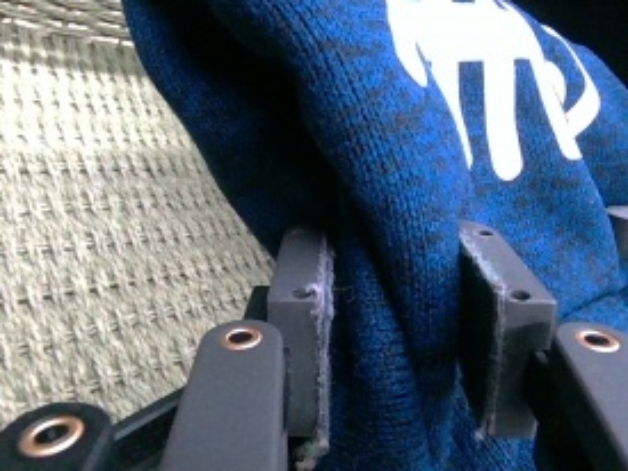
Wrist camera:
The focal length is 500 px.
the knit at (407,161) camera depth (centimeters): 9
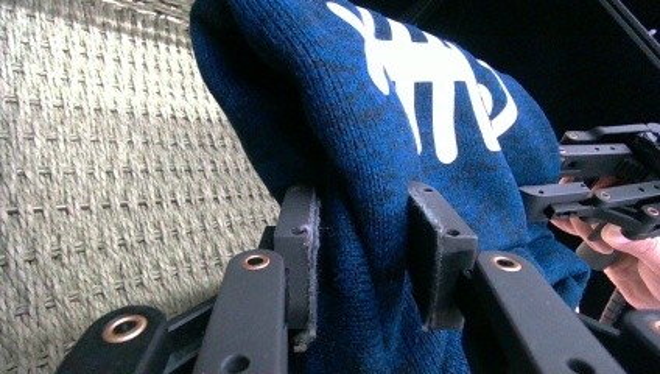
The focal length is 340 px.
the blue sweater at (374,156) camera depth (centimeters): 9
